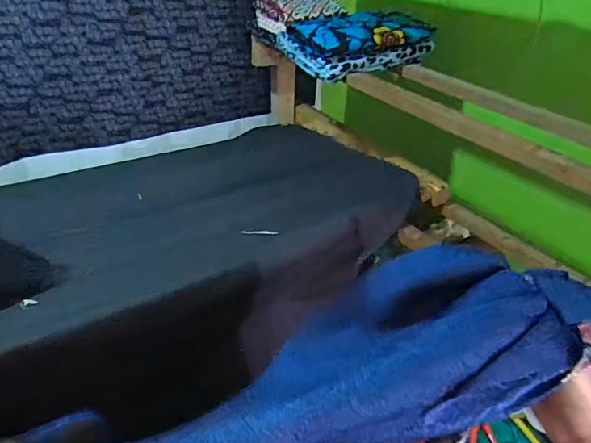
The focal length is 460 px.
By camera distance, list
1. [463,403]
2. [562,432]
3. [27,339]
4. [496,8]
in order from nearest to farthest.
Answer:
[463,403]
[562,432]
[27,339]
[496,8]

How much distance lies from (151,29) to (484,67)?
878 mm

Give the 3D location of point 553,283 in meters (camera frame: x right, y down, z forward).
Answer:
(0.194, 0.047, 0.357)

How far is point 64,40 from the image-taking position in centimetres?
98.9

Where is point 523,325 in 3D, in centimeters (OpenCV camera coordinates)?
(16.2, 7.4, 33.4)

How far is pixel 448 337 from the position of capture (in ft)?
1.05

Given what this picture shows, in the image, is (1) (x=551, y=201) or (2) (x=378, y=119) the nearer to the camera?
(1) (x=551, y=201)

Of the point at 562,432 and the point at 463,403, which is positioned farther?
the point at 562,432

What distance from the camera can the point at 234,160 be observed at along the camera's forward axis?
1026 millimetres

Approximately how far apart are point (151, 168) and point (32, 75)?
0.34m

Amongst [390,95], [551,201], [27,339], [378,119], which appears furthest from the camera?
[378,119]

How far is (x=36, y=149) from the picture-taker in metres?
1.07

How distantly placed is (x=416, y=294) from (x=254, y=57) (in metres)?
0.93

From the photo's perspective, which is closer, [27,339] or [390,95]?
[27,339]

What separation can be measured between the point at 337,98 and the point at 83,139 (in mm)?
758

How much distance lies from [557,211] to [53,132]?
115.5 cm

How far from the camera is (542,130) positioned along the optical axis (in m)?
0.78

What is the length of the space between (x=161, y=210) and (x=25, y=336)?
16.53 inches

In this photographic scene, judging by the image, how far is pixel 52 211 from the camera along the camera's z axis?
88.8 centimetres

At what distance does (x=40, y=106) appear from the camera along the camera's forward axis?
40.50 inches

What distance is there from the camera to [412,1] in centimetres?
124.1

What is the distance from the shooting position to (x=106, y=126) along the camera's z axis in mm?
1119

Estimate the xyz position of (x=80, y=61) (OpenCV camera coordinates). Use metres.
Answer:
(-0.485, -0.359, 1.023)
